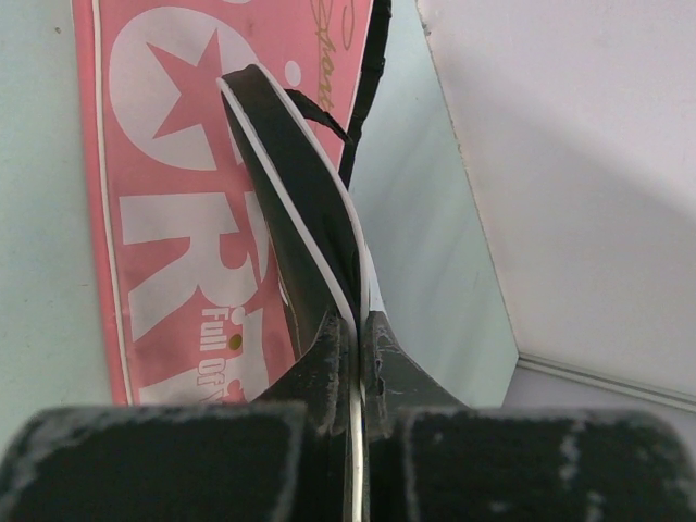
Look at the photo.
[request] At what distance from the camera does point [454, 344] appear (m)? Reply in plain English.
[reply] In this image, the depth of point [454, 344] is roughly 0.725 meters.
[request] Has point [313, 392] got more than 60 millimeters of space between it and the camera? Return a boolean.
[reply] true
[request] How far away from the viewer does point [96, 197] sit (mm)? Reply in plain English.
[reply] The camera sees point [96, 197] at a depth of 260 millimeters.
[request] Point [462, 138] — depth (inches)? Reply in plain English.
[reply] The z-distance from the camera to point [462, 138] is 25.6 inches.
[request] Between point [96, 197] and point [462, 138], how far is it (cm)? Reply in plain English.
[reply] The straight-line distance between point [462, 138] and point [96, 197] is 51.0 centimeters.
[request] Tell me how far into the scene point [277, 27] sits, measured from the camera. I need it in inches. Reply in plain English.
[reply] Point [277, 27] appears at a camera distance of 12.6 inches.
